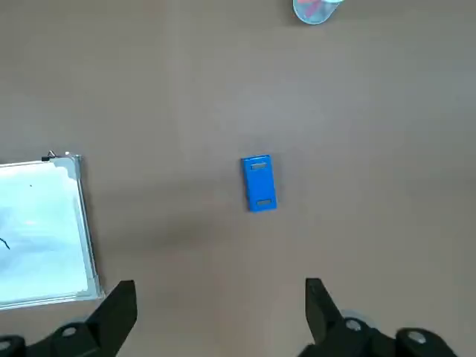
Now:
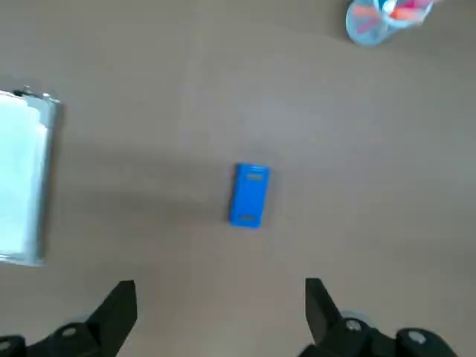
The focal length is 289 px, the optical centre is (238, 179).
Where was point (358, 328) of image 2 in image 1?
on the gripper
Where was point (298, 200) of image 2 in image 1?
[303, 174]
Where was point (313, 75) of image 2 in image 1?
[281, 64]
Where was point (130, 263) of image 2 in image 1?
[178, 272]
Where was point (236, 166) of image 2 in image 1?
[241, 160]
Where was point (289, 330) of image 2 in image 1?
[332, 289]
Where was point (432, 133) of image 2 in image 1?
[400, 79]
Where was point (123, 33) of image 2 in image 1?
[112, 82]
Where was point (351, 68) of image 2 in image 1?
[311, 48]
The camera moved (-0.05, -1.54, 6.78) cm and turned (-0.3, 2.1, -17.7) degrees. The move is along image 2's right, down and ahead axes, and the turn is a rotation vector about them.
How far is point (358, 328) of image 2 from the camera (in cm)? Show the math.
Match in image 1: it moves with the camera, so can't triangulate
Depth by eye ≈ 9.3 cm
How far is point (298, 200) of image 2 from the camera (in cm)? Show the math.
Match in image 1: (303, 174)
Lens distortion: small
Corrected for the turn = (303, 174) rotated by (0.3, -2.1, 17.7) degrees = (291, 191)
Disparity in y = 191 - 200 = -9 px, too small to triangulate
Depth by eye ≈ 52.9 cm
